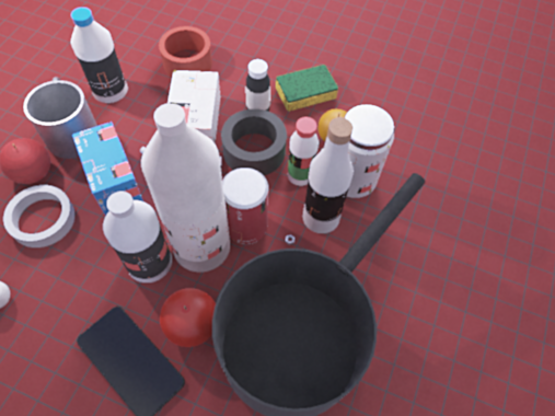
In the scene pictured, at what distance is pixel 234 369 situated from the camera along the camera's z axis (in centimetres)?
67.5

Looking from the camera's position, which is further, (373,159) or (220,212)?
(373,159)

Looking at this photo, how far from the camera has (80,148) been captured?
0.765 m

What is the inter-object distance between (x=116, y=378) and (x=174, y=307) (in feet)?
0.419

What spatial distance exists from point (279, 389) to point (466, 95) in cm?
64.6

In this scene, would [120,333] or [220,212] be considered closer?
[220,212]

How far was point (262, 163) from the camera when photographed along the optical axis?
0.803 metres

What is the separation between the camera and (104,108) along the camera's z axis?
0.898m

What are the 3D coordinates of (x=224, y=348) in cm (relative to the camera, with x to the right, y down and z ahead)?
(-7.4, 19.7, 68.8)

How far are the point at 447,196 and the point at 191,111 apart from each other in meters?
0.453

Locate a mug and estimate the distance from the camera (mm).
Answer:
(57, 108), 854 mm

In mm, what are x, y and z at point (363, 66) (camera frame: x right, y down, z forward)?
(171, -280, 971)

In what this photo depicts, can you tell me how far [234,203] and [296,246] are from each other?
152 mm

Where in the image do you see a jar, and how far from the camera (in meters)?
[368, 147], 0.698 meters

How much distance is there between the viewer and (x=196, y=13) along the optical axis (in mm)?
1031

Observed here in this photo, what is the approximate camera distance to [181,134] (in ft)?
1.668

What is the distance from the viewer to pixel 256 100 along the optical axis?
0.859 m

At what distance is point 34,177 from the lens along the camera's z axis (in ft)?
2.573
